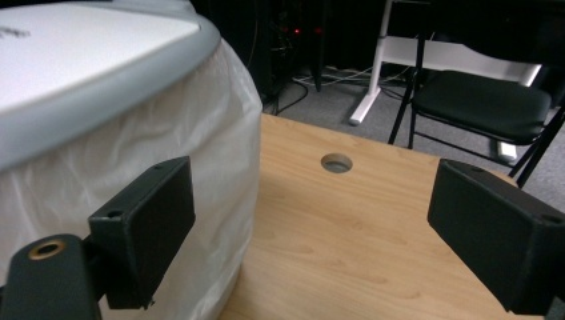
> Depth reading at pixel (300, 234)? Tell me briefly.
The range from the camera to pixel (300, 234) is 0.353 m.
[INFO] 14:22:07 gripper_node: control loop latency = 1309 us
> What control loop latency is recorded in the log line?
The recorded control loop latency is 1309 us.
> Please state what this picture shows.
The picture shows a light wooden surface viewed between two black gripper fingers, with a white-lined container on the left and a black chair in the background.
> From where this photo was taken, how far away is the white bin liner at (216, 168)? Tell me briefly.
In this image, the depth of the white bin liner at (216, 168) is roughly 0.162 m.
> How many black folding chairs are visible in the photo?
There is one black folding chair visible.
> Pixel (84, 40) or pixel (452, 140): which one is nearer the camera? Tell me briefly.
From the camera's viewpoint, the closer of pixel (84, 40) and pixel (452, 140) is pixel (84, 40).
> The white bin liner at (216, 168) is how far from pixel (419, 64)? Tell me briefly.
As the crow flies, pixel (419, 64) to the white bin liner at (216, 168) is 1.026 m.
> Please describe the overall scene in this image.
A light wooden surface with a round hole occupies the centre of the view, framed by the black fingers of a gripper. To the left stands a container with a grey rim and a crinkled white liner. In the background, a black chair, a white metal frame and some cables can be seen on a grey carpeted floor.
